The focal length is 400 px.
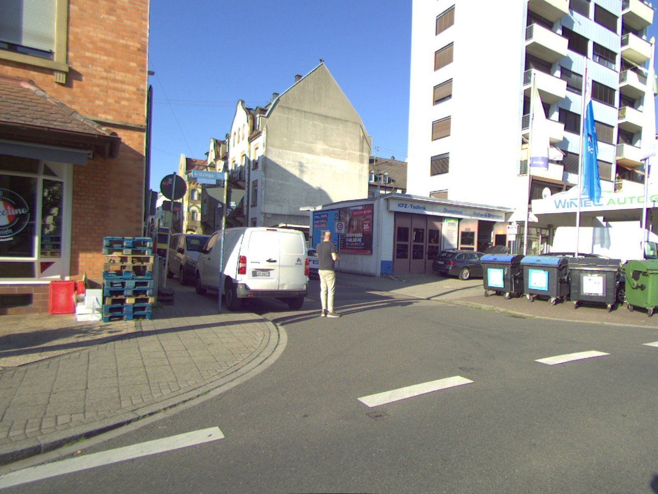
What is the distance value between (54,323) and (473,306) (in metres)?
9.66

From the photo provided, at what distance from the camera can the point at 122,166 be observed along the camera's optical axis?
335 inches

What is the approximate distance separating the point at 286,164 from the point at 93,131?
3322 cm

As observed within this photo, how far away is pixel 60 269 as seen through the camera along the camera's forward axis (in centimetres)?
804

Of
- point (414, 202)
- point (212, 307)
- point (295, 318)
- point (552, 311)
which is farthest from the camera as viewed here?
point (414, 202)

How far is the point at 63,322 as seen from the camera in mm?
6976

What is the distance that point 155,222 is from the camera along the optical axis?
26008mm

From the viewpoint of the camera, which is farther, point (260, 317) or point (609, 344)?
point (260, 317)

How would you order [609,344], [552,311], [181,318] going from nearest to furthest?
1. [609,344]
2. [181,318]
3. [552,311]

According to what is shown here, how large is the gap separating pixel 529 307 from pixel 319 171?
3196cm

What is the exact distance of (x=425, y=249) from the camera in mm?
22964

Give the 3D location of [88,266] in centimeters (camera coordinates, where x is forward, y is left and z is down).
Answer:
(828, 484, 37)

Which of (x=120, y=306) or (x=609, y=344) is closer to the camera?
(x=609, y=344)

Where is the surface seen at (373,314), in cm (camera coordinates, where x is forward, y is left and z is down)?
(904, -100, 145)

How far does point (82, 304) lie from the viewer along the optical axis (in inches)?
282

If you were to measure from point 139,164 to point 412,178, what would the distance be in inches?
1069

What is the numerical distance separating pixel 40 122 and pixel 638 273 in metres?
13.9

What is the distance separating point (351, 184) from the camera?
142 feet

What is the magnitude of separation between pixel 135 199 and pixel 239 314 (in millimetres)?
3219

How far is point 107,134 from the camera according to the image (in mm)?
6850

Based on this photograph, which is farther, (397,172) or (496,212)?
(397,172)

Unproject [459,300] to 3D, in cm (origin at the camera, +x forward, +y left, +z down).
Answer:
(1291, -422, 165)

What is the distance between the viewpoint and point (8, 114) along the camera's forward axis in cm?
644
